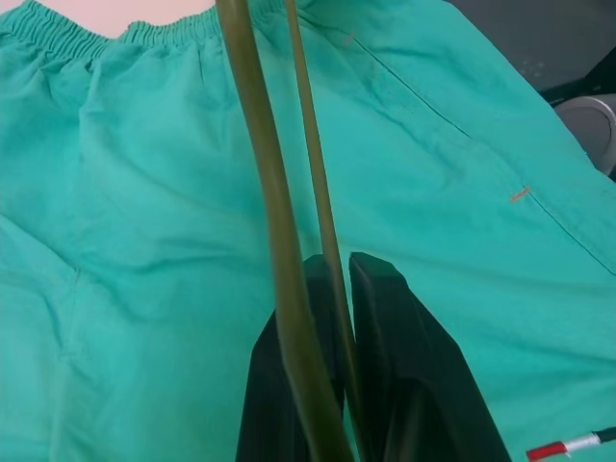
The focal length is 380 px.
Not the pixel distance, the real one: how far is the point at x=411, y=307 from the point at x=38, y=266?
174 millimeters.
Q: distance between the point at x=387, y=241 and the point at x=423, y=22?
122 millimeters.
distance camera the point at x=93, y=334
156 millimeters.
Under 46 millimeters from the camera, the point at x=411, y=307?
No.
